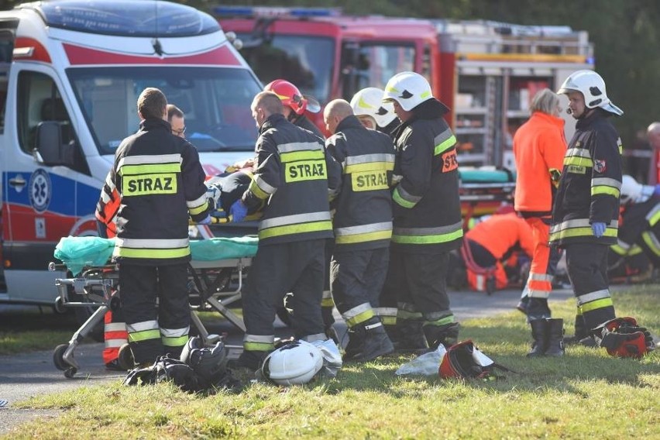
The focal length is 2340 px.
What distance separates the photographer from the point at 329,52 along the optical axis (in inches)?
1237

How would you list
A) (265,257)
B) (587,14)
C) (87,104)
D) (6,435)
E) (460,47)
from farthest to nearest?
(587,14) → (460,47) → (87,104) → (265,257) → (6,435)

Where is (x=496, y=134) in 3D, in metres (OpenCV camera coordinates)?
(2.48, -1.28, 34.91)

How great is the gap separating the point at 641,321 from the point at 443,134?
4.16 meters

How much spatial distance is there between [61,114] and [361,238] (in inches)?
169

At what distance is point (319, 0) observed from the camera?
4319 cm

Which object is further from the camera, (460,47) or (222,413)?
(460,47)

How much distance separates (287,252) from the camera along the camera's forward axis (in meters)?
15.9

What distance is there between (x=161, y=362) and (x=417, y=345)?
135 inches

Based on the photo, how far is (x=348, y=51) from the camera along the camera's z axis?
103 ft

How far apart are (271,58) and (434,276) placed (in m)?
15.3

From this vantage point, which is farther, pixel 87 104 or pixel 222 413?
pixel 87 104

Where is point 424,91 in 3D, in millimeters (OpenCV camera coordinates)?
(687, -928, 16953)

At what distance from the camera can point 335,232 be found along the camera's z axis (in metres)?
16.7

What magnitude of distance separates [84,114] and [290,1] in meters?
23.6

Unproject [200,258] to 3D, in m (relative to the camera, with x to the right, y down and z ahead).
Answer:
(-0.92, 0.27, 16.62)

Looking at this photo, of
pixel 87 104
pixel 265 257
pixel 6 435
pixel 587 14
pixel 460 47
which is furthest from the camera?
pixel 587 14

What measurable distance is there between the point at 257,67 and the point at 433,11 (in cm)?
1769

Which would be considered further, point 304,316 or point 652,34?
point 652,34

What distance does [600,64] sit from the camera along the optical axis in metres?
50.9

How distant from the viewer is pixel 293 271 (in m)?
15.8

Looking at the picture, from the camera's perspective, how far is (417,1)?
48.9 meters

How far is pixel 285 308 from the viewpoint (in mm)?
18937
